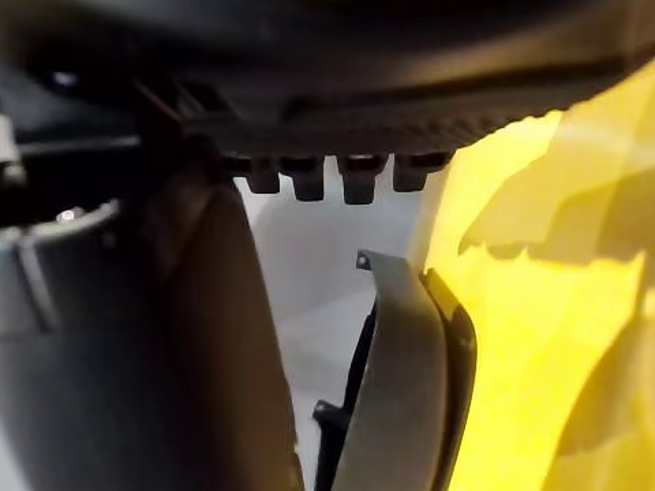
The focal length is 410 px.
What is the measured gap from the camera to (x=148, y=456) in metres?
0.056

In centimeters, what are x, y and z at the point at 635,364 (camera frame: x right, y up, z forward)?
(6.6, -2.6, 9.6)

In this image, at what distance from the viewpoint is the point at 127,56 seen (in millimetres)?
52

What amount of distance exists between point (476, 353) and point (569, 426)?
0.201ft

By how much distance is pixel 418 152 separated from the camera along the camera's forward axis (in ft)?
0.280

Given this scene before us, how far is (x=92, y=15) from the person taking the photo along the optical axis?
0.048 meters

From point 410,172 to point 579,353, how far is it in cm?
6.7

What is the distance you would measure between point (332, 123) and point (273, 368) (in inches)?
1.83

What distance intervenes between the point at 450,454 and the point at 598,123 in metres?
0.129

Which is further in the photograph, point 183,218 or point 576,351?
point 576,351

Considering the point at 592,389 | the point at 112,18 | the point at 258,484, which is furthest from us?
the point at 592,389

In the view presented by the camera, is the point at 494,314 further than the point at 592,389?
Yes

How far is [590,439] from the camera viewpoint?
0.101 m

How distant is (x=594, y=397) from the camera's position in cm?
10.4

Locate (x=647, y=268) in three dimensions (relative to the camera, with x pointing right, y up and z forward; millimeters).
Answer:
(74, -5, 102)

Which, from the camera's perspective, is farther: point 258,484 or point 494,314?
point 494,314

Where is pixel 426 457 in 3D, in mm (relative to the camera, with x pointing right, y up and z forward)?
(36, -78, 155)

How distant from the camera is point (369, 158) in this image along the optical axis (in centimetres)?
12.2

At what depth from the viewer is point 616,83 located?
2.56 inches

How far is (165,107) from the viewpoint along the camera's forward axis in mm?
59

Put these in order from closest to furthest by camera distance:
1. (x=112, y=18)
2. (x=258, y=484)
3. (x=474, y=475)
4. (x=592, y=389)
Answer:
(x=112, y=18) < (x=258, y=484) < (x=592, y=389) < (x=474, y=475)

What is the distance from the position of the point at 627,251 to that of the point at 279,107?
0.320 feet

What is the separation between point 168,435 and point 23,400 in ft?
0.065
